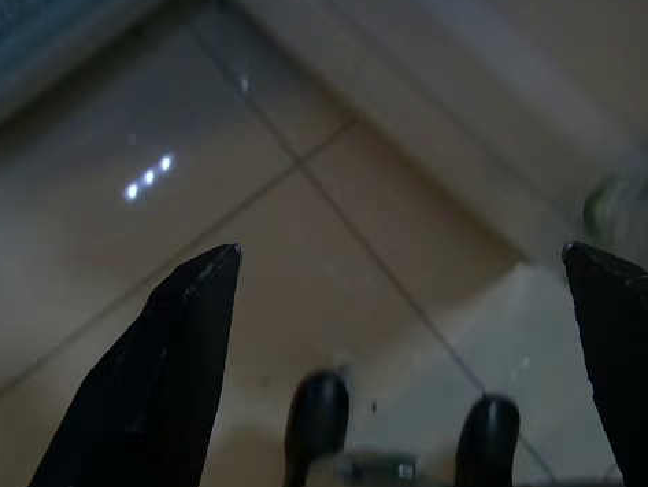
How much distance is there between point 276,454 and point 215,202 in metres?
0.307

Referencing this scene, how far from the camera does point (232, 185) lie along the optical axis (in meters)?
0.692

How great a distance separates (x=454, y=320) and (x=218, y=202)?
0.331 m

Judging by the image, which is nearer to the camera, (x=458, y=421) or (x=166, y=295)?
(x=166, y=295)

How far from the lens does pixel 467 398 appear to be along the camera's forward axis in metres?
0.704

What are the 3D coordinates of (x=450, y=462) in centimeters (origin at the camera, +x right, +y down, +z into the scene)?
(15.6, 27.1, 69.6)

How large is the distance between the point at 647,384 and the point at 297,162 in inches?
25.23

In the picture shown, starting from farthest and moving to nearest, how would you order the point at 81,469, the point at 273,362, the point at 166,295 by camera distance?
the point at 273,362, the point at 166,295, the point at 81,469

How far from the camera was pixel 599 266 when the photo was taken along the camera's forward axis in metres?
0.093

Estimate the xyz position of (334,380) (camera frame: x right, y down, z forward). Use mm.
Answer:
(13, 160, 665)

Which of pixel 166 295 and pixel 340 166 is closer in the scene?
pixel 166 295

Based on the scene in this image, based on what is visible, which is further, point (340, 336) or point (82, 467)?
point (340, 336)

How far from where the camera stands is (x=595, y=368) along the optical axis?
0.094 metres

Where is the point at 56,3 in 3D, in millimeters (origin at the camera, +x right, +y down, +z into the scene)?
(-248, -223, 522)

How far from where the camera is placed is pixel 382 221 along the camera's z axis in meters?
0.709

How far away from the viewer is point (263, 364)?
2.232ft

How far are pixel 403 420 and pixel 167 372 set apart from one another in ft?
2.156

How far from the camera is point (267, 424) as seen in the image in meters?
0.675

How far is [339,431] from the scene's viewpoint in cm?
65.6

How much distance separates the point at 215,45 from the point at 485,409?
567 mm

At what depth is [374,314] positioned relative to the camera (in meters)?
0.699

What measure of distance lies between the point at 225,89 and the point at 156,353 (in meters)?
0.658

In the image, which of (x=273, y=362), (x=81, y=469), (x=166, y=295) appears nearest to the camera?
(x=81, y=469)
